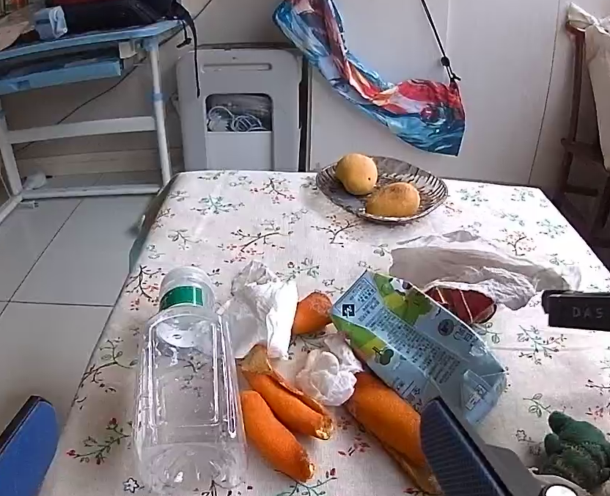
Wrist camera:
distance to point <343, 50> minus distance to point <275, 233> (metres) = 0.70
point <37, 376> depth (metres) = 0.78
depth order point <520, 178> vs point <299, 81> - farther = point <520, 178>
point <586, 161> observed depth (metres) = 1.20
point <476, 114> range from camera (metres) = 1.32
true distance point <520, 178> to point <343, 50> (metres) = 0.76
